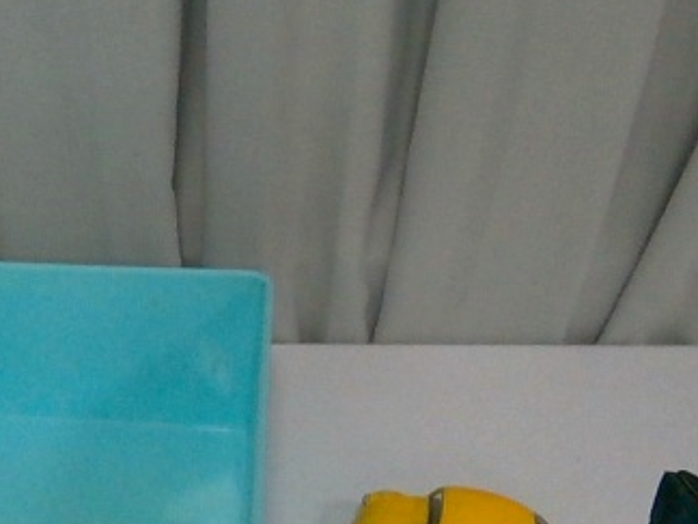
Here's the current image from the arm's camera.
Prompt: What's the range from the camera to the spot at x=459, y=63?
(A) 46.9 cm (B) 102.8 cm
Response: A

Prompt: Checking: how far is the spot at x=337, y=192 from my camera right now?
(A) 179.4 cm (B) 27.9 cm (C) 51.9 cm (D) 96.5 cm
Response: C

Prompt: Find the distance between the spot at x=479, y=16 and the camera.
(A) 27.3 cm (B) 45.5 cm
Response: B

Prompt: Which of the spot at x=173, y=22 and the spot at x=496, y=184 is the camera farther from?
(A) the spot at x=173, y=22 (B) the spot at x=496, y=184
Response: B

Prompt: how far away is the spot at x=283, y=72 from the camera in this shot
(A) 30.1 cm (B) 46.7 cm
Response: B

Prompt: How far into the scene is the spot at x=138, y=406, counting from the camera?
(A) 47.8 cm (B) 101.5 cm
Response: A

Prompt: what's the real distance the spot at x=138, y=406 to the spot at x=283, y=72
(A) 10.5 cm (B) 39.2 cm (C) 20.3 cm
Response: C

